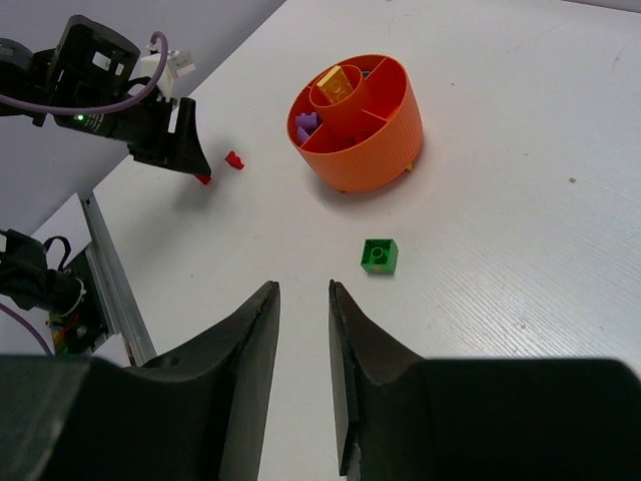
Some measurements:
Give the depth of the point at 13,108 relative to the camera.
15.9 in.
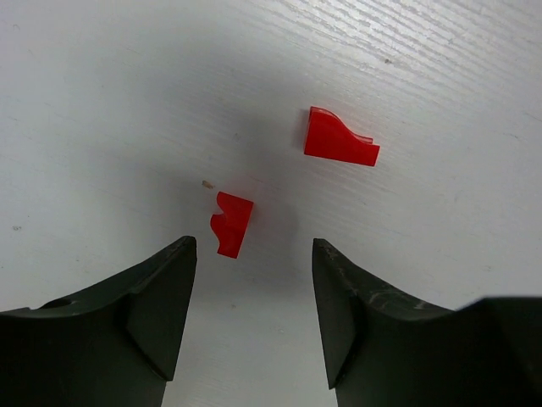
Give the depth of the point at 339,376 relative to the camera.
3.6 in.
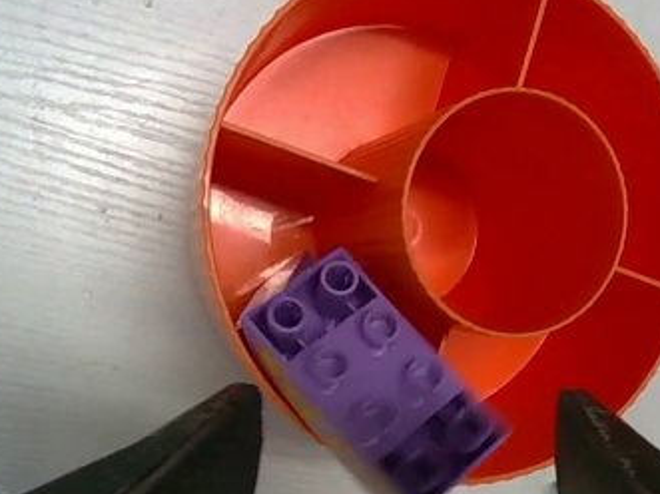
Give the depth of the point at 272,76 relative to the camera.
10.8 in.
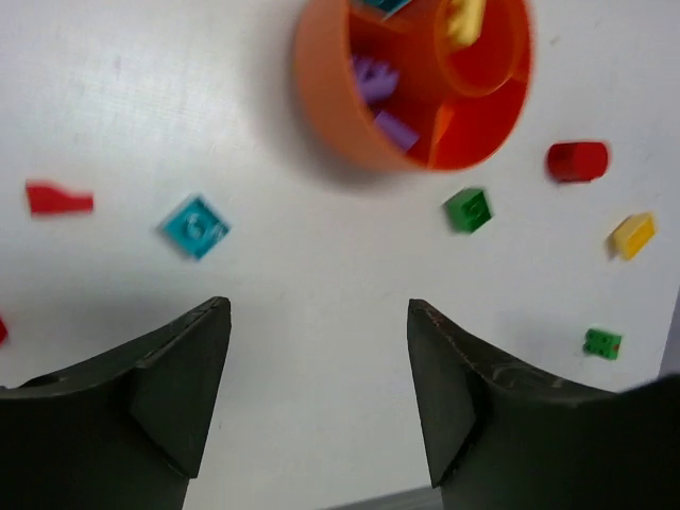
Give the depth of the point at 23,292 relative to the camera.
9.9 in.
